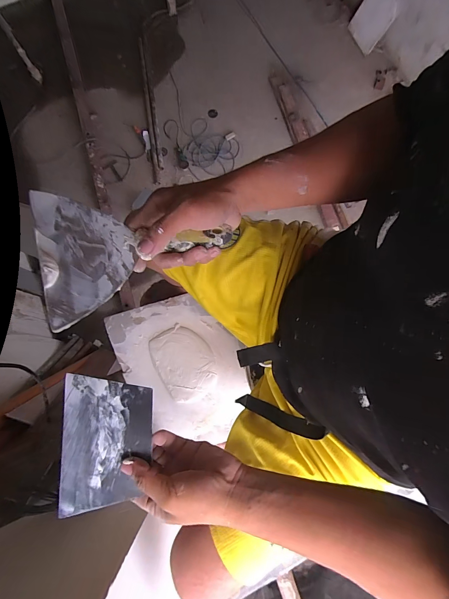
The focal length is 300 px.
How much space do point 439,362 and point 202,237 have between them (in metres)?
0.24

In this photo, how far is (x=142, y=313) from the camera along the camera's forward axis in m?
0.87

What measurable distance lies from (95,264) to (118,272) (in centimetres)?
2.4

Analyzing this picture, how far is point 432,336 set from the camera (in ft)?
0.61

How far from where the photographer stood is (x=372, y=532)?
0.28 meters

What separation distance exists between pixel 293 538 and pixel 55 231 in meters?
0.38

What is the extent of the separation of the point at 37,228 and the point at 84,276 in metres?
0.07

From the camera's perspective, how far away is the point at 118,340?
0.87 meters

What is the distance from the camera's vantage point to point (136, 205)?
2.68 m

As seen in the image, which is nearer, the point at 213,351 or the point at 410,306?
the point at 410,306

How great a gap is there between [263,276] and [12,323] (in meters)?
2.37

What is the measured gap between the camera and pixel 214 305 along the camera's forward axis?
54.9 centimetres

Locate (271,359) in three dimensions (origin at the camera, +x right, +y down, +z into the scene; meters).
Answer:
(0.067, 0.087, 0.426)

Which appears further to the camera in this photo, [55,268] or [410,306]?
[55,268]

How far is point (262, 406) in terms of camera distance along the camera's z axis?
1.644 ft

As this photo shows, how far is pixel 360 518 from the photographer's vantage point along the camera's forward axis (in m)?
0.29

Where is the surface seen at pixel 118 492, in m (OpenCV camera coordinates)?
(-0.118, 0.215, 0.331)

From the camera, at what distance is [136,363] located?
0.86 metres

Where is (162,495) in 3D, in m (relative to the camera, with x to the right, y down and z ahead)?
(-0.063, 0.197, 0.299)

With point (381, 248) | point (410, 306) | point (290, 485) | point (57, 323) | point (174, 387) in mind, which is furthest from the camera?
point (174, 387)

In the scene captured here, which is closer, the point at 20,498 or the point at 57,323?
the point at 57,323

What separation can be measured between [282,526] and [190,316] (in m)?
0.62

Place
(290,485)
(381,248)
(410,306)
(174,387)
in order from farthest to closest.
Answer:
1. (174,387)
2. (290,485)
3. (381,248)
4. (410,306)
